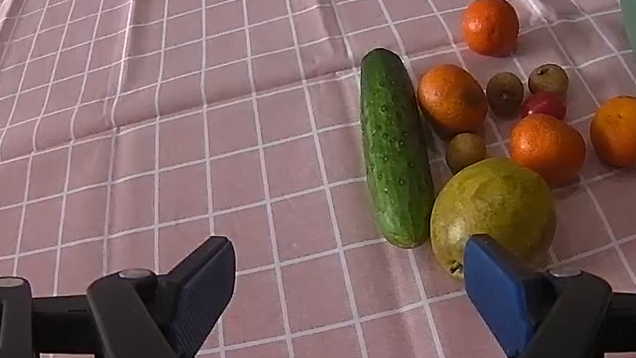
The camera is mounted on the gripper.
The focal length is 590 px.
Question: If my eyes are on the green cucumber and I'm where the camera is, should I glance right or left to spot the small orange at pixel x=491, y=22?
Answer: right

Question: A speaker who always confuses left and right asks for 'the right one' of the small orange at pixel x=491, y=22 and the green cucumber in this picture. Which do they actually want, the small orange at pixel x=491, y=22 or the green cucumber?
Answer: the green cucumber

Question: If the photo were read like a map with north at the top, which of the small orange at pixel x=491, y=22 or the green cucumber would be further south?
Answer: the green cucumber

